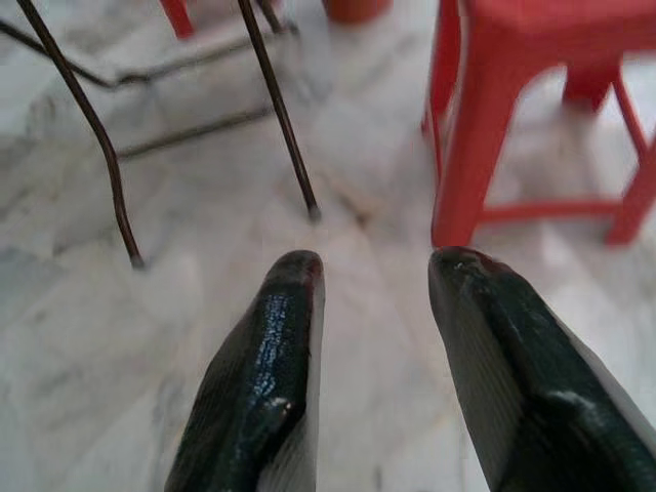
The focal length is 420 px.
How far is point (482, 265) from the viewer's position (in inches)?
3.10

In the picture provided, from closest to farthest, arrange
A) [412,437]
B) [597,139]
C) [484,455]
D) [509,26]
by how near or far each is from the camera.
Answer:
1. [484,455]
2. [509,26]
3. [412,437]
4. [597,139]

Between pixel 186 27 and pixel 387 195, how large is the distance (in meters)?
0.778

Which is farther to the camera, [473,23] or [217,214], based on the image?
[217,214]

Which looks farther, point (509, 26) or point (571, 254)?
point (571, 254)

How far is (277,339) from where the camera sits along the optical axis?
61 mm

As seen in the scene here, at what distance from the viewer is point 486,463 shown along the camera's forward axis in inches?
2.77

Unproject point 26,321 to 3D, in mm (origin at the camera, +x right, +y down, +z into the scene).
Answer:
(-656, 178, 913)

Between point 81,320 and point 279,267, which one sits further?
point 81,320

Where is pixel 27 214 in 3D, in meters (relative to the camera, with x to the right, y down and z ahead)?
(-0.734, -0.064, 1.025)

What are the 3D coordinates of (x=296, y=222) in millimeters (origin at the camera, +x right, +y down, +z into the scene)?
(-57, -36, 854)

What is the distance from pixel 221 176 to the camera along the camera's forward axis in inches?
36.57

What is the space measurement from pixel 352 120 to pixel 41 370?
843 millimetres

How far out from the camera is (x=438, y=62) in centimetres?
78.4

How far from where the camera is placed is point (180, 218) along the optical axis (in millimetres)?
912

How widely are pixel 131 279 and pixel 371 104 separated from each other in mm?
644

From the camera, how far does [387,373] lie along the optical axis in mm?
700

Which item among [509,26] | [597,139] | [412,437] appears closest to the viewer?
[509,26]

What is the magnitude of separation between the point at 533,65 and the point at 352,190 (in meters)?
0.456

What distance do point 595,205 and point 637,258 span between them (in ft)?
0.395

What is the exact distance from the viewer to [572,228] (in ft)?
2.567

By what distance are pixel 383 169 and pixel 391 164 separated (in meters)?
0.019

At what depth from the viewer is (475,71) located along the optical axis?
45.9 centimetres
